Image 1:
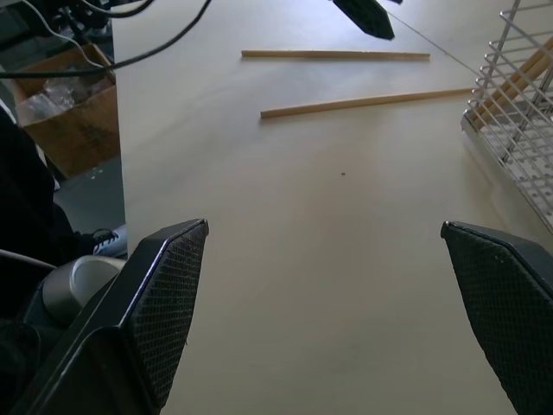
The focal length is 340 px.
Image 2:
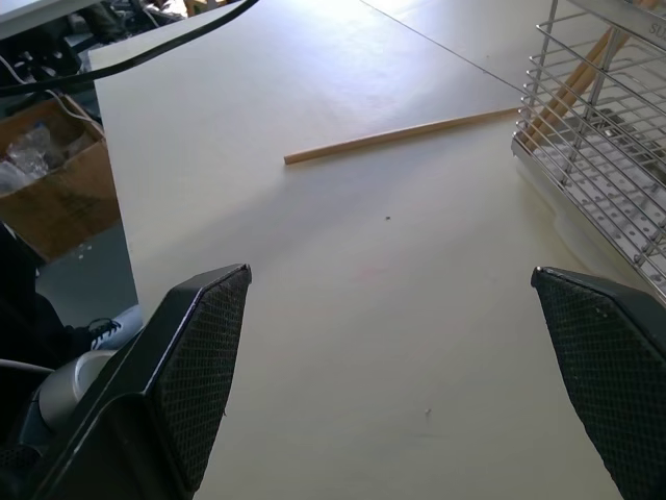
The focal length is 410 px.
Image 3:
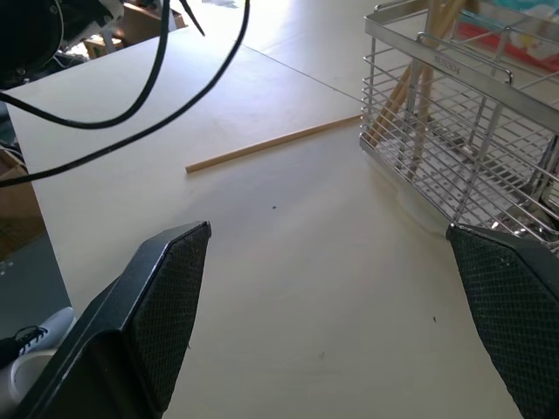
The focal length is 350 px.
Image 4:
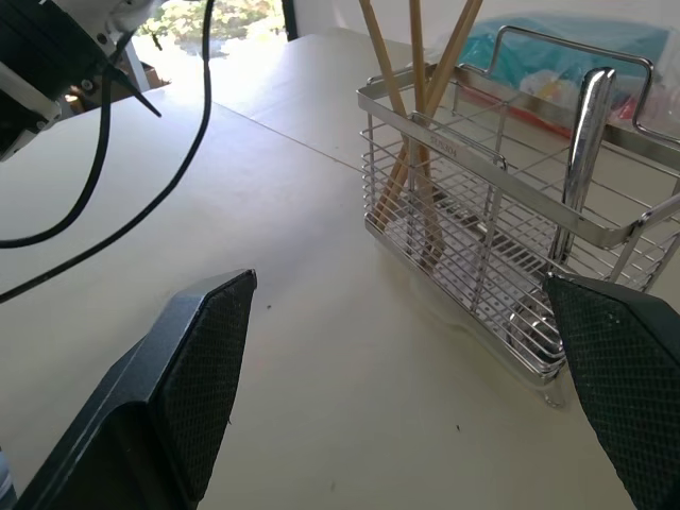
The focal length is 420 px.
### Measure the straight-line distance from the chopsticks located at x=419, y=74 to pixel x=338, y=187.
Around 182 millimetres.

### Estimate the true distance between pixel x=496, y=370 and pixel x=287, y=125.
Around 443 millimetres.

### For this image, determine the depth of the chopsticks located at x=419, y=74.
Around 309 millimetres.

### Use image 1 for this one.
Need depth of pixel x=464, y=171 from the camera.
Around 295 millimetres.

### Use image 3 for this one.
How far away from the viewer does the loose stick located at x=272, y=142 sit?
Around 409 millimetres.

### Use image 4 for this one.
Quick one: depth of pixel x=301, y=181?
Around 487 millimetres.

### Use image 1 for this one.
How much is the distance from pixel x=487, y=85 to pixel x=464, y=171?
Around 78 millimetres.

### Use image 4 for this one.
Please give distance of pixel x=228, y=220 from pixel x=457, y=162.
Around 273 millimetres.

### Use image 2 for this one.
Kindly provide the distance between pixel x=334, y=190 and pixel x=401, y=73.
Around 199 millimetres.

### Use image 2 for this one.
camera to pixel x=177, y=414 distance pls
Around 63 millimetres.

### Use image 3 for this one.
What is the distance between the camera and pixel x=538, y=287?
Around 65 millimetres.

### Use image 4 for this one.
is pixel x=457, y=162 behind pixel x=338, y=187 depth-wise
No.

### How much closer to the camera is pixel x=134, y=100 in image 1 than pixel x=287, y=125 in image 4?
166 millimetres.

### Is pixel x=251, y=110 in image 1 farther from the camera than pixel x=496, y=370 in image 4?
Yes.

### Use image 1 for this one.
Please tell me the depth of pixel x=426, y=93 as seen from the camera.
Around 363 millimetres.

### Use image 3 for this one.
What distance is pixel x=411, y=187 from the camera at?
Around 328 millimetres.

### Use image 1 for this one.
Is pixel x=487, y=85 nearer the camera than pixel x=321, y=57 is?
Yes.

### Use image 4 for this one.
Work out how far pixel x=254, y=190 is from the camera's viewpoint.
Around 477 millimetres.

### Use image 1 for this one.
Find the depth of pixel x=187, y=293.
Around 84 millimetres.

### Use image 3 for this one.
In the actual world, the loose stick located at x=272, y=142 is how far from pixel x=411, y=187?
Around 167 millimetres.

